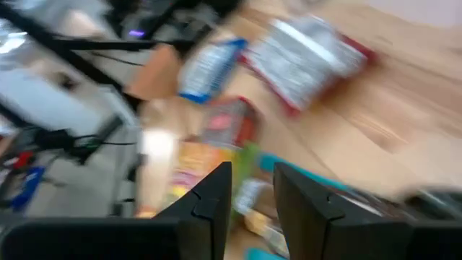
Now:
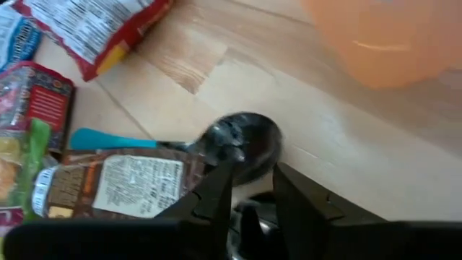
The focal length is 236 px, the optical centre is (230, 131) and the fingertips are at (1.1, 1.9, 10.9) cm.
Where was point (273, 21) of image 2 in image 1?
out of view
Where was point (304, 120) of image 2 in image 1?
out of view
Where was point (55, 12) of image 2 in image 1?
[273, 66]
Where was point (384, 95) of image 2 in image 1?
out of view
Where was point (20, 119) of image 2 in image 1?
[237, 138]
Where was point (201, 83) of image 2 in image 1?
[399, 145]
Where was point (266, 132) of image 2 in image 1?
out of view
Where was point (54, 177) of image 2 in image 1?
[262, 191]
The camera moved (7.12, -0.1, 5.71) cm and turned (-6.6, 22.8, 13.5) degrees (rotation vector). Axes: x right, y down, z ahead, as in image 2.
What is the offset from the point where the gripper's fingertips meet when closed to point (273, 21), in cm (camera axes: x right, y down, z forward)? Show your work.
Same point in image 1: out of view, so can't triangulate
Depth by eye ≈ 16.0 cm
Right of the camera = (x - centre x) * depth / focal length = (273 - 230) * 16.0 / 236 = 2.9 cm
Down from the camera = (y - centre y) * depth / focal length = (21 - 131) * 16.0 / 236 = -7.5 cm
From the fingertips = (right, down, depth) - fingertips = (2.9, -7.5, 16.0) - (1.1, 1.9, 10.9) = (1.8, -9.4, 5.1) cm
Between the fingers? no
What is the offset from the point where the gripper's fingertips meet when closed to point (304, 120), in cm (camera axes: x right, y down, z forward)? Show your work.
Same point in image 1: out of view, so can't triangulate
Depth by eye ≈ 12.9 cm
Right of the camera = (x - centre x) * depth / focal length = (304 - 230) * 12.9 / 236 = 4.0 cm
Down from the camera = (y - centre y) * depth / focal length = (120 - 131) * 12.9 / 236 = -0.6 cm
From the fingertips = (right, down, depth) - fingertips = (4.0, -0.6, 12.9) - (1.1, 1.9, 10.9) = (2.9, -2.5, 2.0) cm
Between the fingers? no
